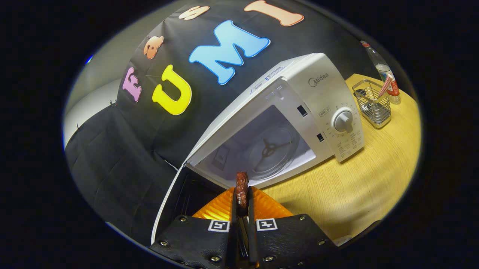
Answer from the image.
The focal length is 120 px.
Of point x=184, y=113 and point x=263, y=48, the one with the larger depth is point x=184, y=113.
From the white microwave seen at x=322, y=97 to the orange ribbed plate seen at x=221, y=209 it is 180 millimetres.
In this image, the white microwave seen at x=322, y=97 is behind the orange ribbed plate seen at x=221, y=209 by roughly 38 millimetres.
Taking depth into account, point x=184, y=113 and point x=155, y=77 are 388 millimetres apart.
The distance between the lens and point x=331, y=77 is 103 millimetres.
